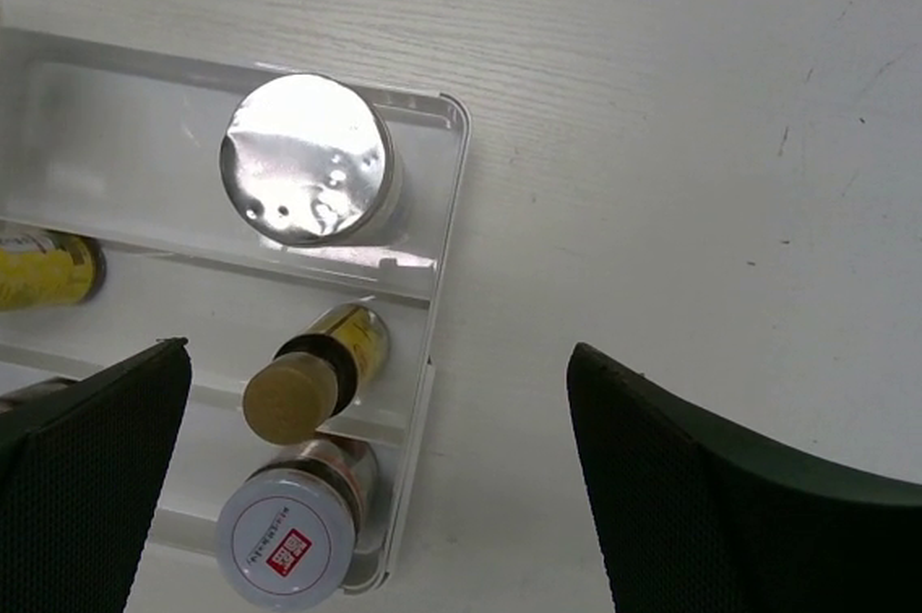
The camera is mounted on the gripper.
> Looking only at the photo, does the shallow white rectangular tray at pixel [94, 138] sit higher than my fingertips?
yes
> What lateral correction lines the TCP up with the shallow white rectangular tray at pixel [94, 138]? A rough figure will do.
left 18 cm
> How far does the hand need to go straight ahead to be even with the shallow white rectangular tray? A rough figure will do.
22 cm
